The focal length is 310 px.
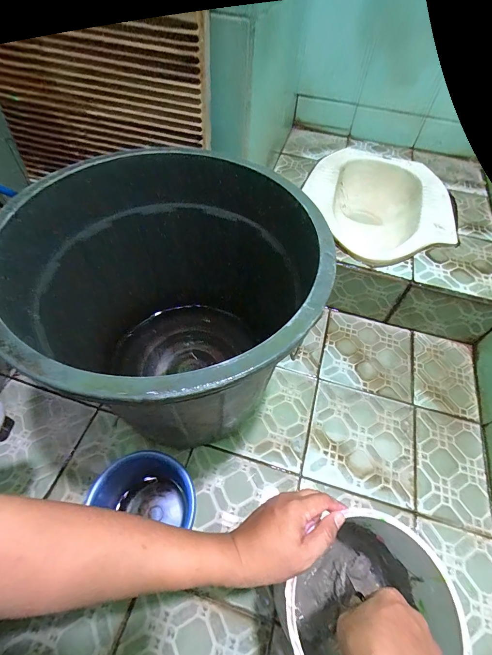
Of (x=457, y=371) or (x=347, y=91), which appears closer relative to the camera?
(x=457, y=371)

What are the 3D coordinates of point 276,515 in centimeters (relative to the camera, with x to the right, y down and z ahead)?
(3.3, 20.4, 33.7)

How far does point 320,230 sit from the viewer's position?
366 millimetres

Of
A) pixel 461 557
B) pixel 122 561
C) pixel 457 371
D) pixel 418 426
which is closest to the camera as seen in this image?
pixel 122 561

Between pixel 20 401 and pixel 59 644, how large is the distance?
0.404 meters

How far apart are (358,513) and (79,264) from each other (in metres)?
0.540

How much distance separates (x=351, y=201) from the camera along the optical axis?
3.269ft

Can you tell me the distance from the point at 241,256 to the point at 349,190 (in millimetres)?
584

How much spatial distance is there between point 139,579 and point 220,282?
50.4 cm

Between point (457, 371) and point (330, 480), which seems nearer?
point (330, 480)

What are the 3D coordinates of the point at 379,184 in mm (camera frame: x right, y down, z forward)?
(408, -438, 949)

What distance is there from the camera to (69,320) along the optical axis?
61.4 centimetres

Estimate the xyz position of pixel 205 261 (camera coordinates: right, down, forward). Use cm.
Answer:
(-7.9, -12.8, 60.2)

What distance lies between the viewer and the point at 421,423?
2.040ft

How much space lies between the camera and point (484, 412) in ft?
2.093

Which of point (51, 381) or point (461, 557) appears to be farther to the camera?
point (461, 557)

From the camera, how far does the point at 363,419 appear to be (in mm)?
620

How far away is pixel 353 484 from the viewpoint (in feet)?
1.818

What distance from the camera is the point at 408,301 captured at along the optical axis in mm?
686

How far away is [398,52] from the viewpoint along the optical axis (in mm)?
886

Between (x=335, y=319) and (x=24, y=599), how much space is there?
69.5 centimetres

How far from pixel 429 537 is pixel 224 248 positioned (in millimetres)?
605

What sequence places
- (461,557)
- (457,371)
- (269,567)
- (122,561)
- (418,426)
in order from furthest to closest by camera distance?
(457,371) → (418,426) → (461,557) → (269,567) → (122,561)
